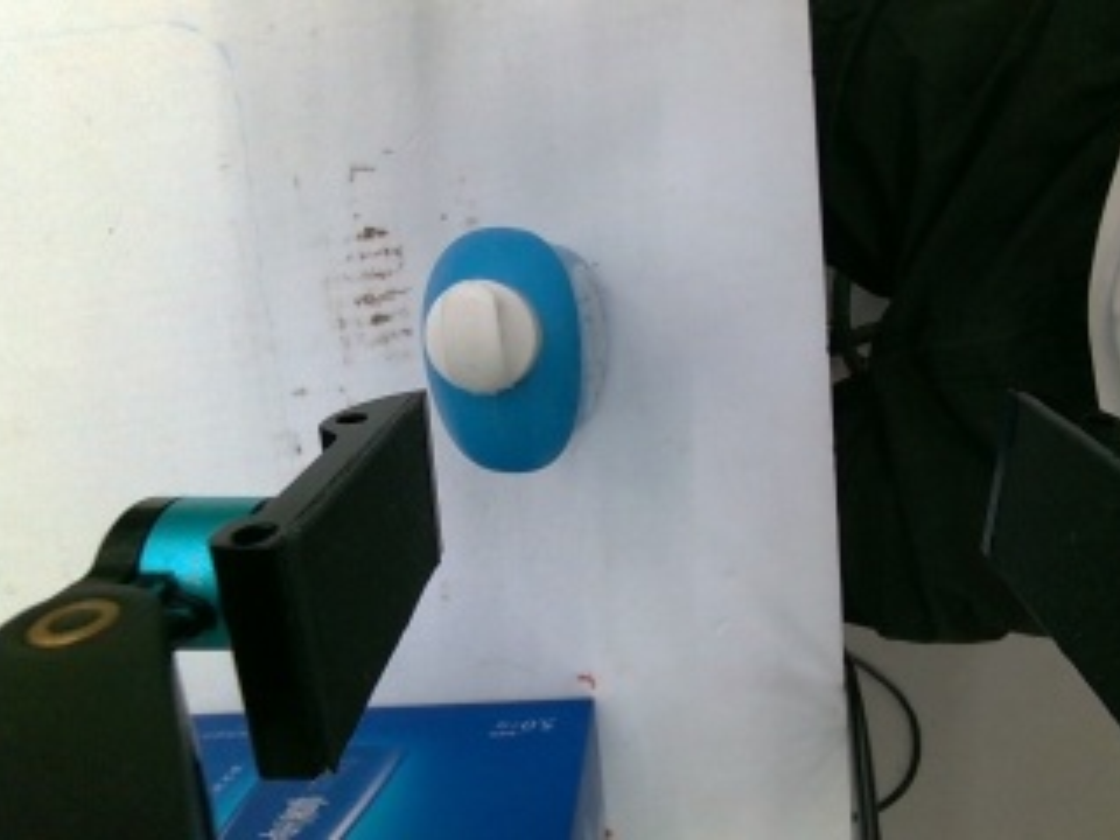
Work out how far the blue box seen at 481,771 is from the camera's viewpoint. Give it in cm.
36.7 centimetres.
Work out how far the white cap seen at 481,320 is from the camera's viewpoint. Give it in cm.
21.3 centimetres.
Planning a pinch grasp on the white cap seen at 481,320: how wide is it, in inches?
1.2 inches.
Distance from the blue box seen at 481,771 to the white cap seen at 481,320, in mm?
254 millimetres.
